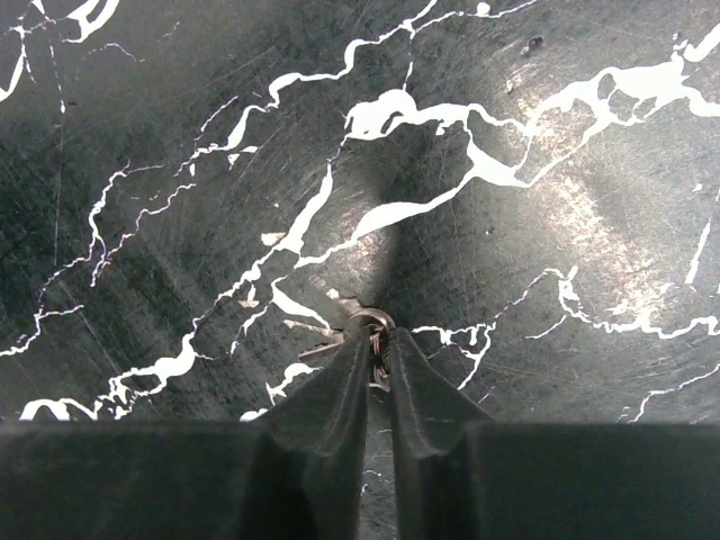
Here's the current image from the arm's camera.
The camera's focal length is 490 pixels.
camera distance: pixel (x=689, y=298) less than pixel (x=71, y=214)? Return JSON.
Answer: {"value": true}
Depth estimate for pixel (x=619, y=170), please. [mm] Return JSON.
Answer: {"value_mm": 129}
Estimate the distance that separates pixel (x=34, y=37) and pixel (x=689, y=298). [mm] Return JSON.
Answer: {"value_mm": 208}
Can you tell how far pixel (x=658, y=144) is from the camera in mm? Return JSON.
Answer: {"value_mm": 126}
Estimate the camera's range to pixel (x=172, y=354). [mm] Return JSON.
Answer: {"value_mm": 171}
